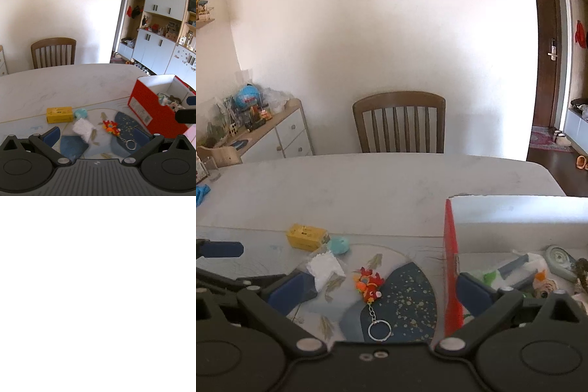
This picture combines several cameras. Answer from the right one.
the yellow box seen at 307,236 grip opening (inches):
1.7
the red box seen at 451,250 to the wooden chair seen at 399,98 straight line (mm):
1014
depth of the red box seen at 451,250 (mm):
261
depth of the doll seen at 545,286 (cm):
23.8
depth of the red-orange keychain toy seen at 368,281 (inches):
13.2
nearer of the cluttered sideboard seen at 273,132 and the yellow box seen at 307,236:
yellow box
